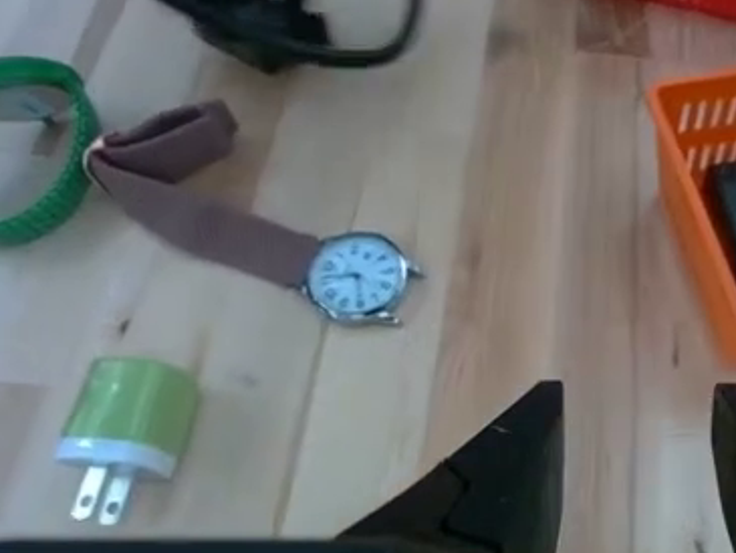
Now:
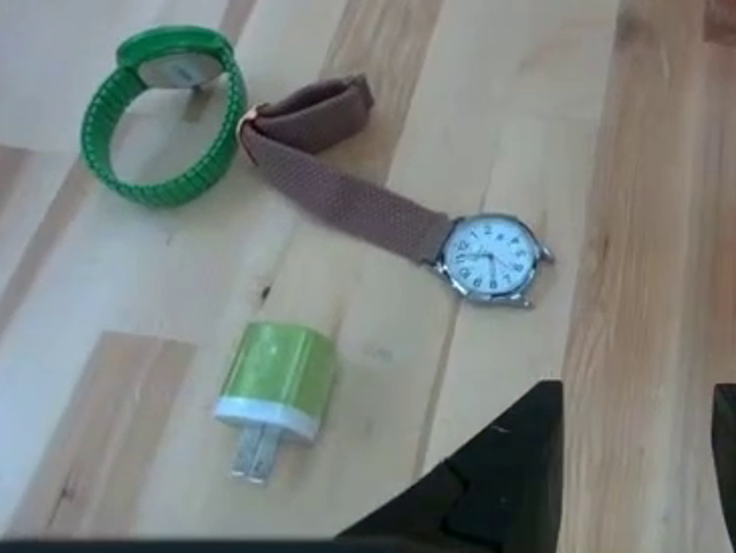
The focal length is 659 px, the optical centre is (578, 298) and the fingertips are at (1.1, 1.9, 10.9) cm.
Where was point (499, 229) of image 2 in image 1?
[365, 247]
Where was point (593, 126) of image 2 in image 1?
[463, 141]
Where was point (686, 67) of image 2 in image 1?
[557, 77]
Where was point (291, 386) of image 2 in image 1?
[140, 422]
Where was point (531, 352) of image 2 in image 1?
[401, 369]
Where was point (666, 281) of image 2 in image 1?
[537, 290]
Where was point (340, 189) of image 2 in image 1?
[199, 216]
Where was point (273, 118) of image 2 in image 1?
[123, 147]
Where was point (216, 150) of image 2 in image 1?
[64, 183]
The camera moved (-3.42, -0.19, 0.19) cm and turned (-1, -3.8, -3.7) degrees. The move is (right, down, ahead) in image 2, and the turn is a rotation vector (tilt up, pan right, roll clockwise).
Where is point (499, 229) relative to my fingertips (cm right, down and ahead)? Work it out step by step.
In image 1: (365, 247)
Lens distortion: small
Without the rotation = (365, 247) rotated by (1, 3.8, 3.7) degrees = (416, 224)
Shift in x = 416 - 499 = -83 px
Pixels from centre = 416 - 578 = -162 px
Depth = (focal length · move right - pixels from centre · move ahead) / shift = (659 · (-3.42) - (-162) · 0.19) / (-83) = (-2253.78 - (-30.78)) / (-83) = -2223 / (-83) = 26.8 cm
Right of the camera = (x - centre x) · depth / focal length = (499 - 578) · 26.8 / 659 = -3.2 cm
Down from the camera = (y - centre y) · depth / focal length = (229 - 298) · 26.8 / 659 = -2.8 cm
From the fingertips = (right, down, depth) - fingertips = (-3.2, -2.8, 26.8) - (1.1, 1.9, 10.9) = (-4.3, -4.7, 15.9) cm
Is that point where the fingertips would close? no
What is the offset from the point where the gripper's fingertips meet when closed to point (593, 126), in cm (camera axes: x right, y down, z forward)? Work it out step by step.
In image 1: (463, 141)
Lens distortion: small
Without the rotation = (463, 141) rotated by (1, 3.8, 3.7) degrees = (518, 125)
Shift in x = 518 - 593 = -75 px
Pixels from centre = 518 - 578 = -60 px
Depth = (focal length · move right - pixels from centre · move ahead) / shift = (659 · (-3.42) - (-60) · 0.19) / (-75) = (-2253.78 - (-11.4)) / (-75) = -2242.38 / (-75) = 29.9 cm
Right of the camera = (x - centre x) · depth / focal length = (593 - 578) · 29.9 / 659 = 0.7 cm
Down from the camera = (y - centre y) · depth / focal length = (126 - 298) · 29.9 / 659 = -7.8 cm
From the fingertips = (right, down, depth) - fingertips = (0.7, -7.8, 29.9) - (1.1, 1.9, 10.9) = (-0.4, -9.7, 19.0) cm
Is that point where the fingertips would close? no
